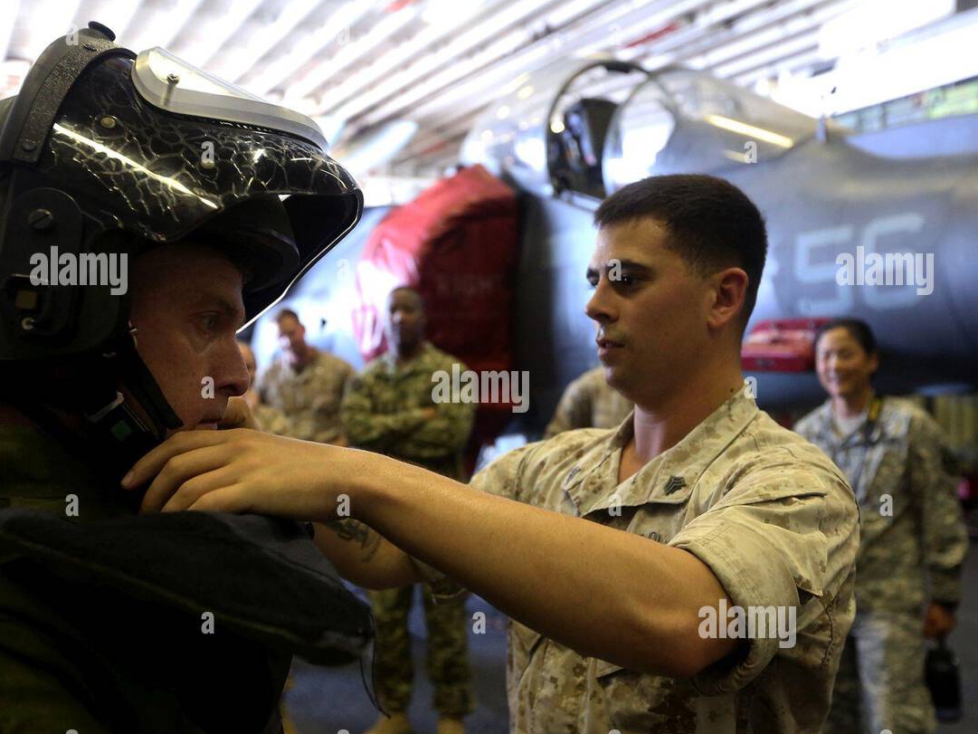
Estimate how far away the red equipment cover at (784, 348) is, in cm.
291.8
